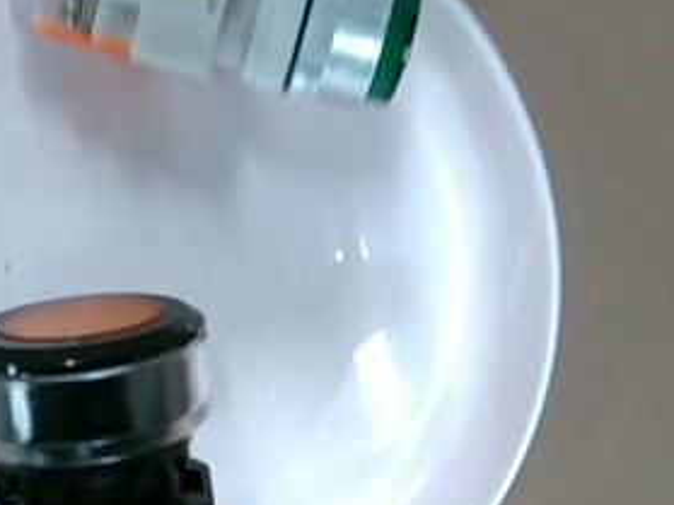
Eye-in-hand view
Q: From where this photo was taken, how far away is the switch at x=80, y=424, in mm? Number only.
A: 121
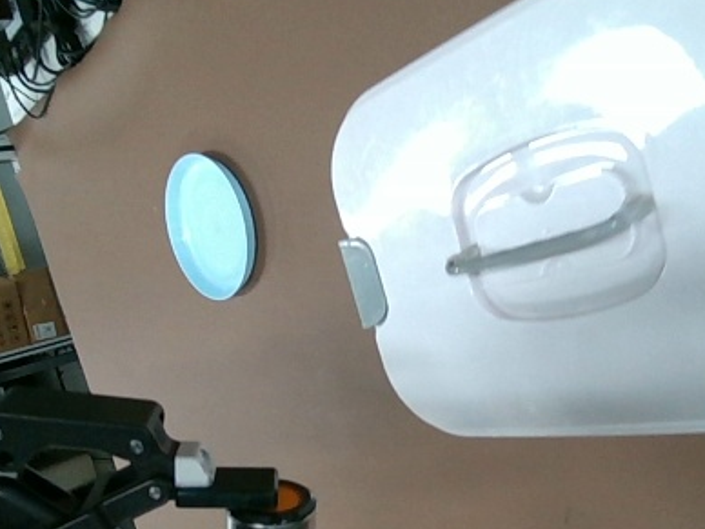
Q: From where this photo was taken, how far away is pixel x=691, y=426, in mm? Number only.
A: 349
